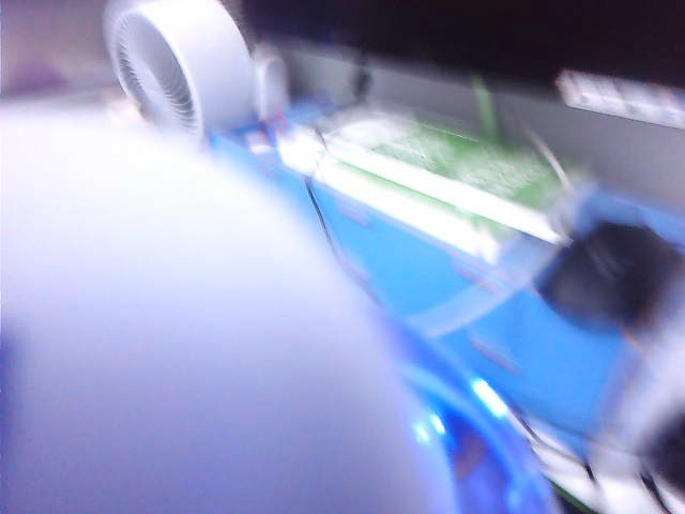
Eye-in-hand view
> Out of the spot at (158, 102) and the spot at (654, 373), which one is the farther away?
The spot at (158, 102) is farther.
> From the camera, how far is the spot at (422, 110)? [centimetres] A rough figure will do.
I'd estimate 57 cm.
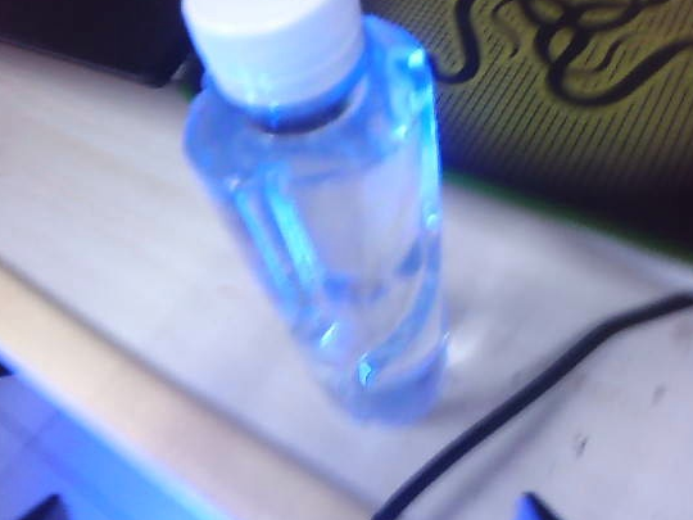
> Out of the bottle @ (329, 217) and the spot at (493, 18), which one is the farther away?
The spot at (493, 18) is farther.
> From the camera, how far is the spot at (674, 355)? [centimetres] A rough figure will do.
I'd estimate 24 cm.
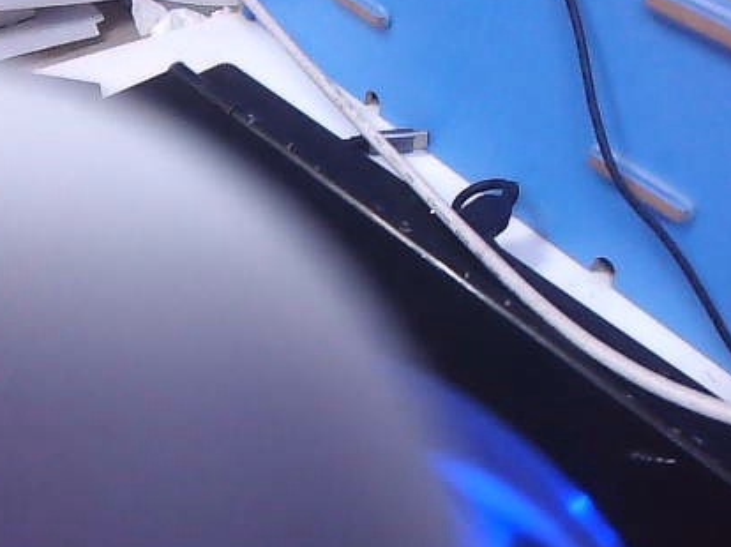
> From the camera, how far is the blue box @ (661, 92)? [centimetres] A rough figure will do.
I'd estimate 26 cm.
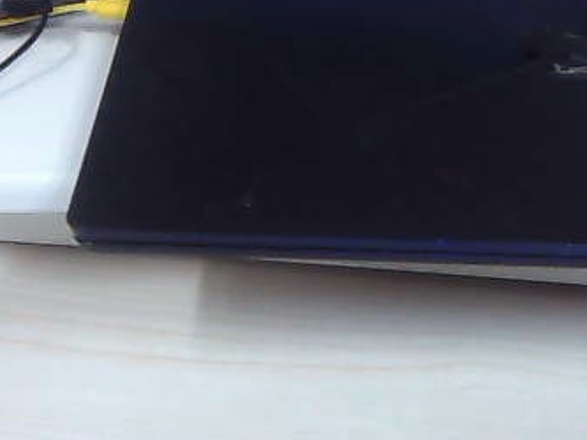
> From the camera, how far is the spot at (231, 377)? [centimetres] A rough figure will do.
I'd estimate 30 cm.
